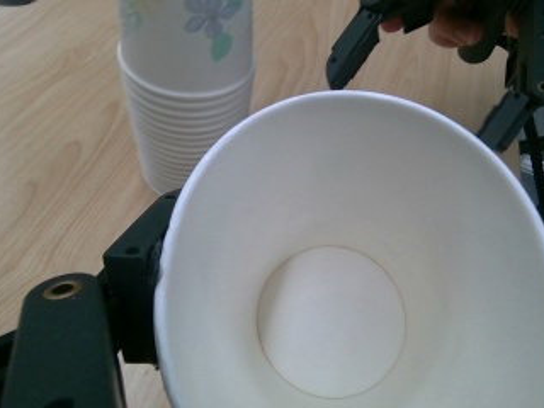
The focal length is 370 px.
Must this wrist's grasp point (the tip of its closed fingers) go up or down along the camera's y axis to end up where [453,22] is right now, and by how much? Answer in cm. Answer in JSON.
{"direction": "up", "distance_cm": 10.6}

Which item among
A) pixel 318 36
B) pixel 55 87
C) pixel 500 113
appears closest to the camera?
pixel 500 113

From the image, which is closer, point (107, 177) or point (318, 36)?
point (107, 177)

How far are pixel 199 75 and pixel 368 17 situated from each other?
8.7 cm

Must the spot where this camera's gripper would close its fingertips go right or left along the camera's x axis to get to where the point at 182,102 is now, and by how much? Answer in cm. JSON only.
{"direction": "left", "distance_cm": 6.2}

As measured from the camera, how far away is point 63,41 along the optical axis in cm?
33.6

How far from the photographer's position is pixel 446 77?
400mm

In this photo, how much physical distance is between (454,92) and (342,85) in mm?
264

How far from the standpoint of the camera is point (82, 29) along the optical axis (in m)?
0.35

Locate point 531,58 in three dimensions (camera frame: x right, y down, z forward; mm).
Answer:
(113, -64, 153)

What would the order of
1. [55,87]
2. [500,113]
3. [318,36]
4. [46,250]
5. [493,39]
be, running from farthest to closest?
[318,36] → [55,87] → [46,250] → [493,39] → [500,113]

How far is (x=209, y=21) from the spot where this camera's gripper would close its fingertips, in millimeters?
107

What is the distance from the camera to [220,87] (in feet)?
0.61

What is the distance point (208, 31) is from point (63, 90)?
0.20 m

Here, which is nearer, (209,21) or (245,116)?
(209,21)

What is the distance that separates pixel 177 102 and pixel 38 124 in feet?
0.51

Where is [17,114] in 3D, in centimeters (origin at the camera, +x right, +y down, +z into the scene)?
(-18.8, -6.6, 28.2)

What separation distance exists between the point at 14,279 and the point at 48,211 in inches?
1.82

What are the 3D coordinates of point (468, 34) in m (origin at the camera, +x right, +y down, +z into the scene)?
(0.108, -0.093, 0.194)

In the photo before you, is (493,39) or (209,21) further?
(493,39)

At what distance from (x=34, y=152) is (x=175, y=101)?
0.464 feet

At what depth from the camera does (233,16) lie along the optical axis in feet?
0.54

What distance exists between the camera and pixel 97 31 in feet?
1.15

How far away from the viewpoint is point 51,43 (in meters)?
0.33

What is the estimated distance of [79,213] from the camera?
0.800 feet

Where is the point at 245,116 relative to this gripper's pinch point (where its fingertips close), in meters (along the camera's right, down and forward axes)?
(-0.033, -0.059, 0.111)

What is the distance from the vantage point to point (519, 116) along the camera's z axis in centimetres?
15.0
